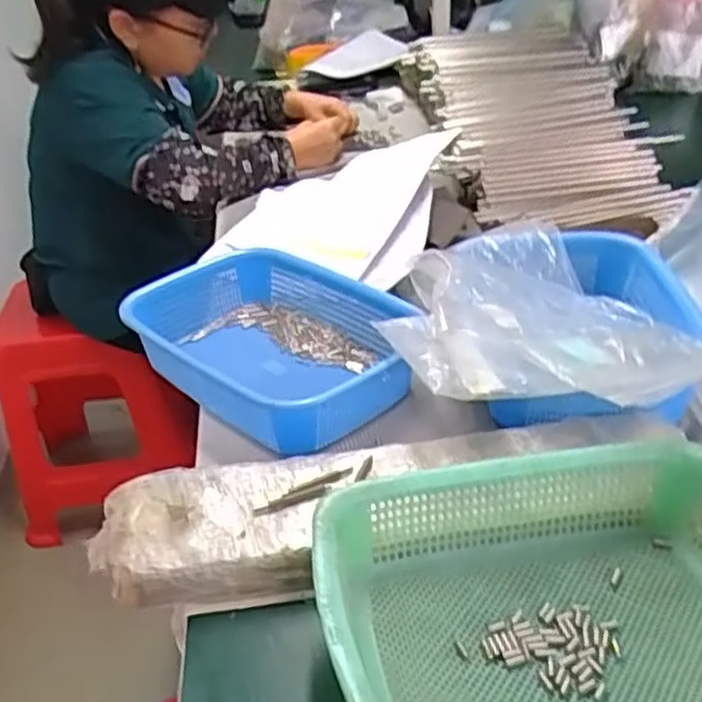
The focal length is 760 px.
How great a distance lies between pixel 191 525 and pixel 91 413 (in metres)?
1.398

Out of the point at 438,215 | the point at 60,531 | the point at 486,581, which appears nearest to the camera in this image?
the point at 486,581

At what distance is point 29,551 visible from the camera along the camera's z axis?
1.530 metres

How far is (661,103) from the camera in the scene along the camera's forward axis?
1483 millimetres

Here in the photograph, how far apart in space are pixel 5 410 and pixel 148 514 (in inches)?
40.39

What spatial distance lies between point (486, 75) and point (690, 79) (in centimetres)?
48.3

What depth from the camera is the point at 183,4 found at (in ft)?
3.618

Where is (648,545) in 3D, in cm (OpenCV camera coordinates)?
(21.3, 14.1, 55.1)

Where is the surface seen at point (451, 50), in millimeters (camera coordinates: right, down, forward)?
(156, -474, 1283)

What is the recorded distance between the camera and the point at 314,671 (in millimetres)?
469

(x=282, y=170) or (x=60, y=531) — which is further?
(x=60, y=531)

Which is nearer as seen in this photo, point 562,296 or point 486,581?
point 486,581

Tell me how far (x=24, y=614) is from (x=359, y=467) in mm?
1050

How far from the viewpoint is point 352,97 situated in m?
1.587

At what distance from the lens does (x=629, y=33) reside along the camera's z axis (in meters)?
1.484

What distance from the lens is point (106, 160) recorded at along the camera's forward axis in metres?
1.116

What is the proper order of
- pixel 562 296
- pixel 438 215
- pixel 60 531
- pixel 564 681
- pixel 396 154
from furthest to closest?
pixel 60 531 → pixel 396 154 → pixel 438 215 → pixel 562 296 → pixel 564 681

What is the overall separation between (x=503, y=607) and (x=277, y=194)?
77.1 cm

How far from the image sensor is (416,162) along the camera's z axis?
1098mm

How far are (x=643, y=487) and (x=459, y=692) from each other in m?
0.201

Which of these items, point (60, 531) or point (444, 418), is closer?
point (444, 418)

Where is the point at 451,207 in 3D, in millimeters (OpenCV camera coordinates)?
(126, -181, 1013)

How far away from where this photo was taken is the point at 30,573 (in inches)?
58.33
